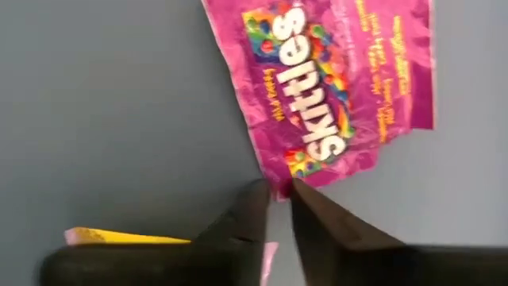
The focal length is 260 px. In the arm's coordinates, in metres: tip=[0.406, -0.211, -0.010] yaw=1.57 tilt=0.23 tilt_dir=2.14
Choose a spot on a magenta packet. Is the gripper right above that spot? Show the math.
Magenta packet: pixel (279, 184)
Where the gripper would land: (281, 187)
Gap right in the picture ≈ -0.004 m
Gap up in the picture ≈ 0.005 m
Picture right, in the arm's axes = (cos(yaw), sin(yaw)) = (cos(1.57), sin(1.57)) = (0.001, 1.000)
Picture up, in the arm's axes = (-sin(yaw), cos(yaw)) = (-1.000, 0.001)
Move = gap right × picture right + gap up × picture up = -0.004 × (0.001, 1.000) + 0.005 × (-1.000, 0.001) = (-0.005, -0.004) m
New position = tip + move = (0.406, -0.211) + (-0.005, -0.004) = (0.401, -0.215) m
Length of the move = √((-0.005)² + (-0.004)²) = 0.006 m
Lined up (within 0.02 m)? 0.006 < 0.02, so yes
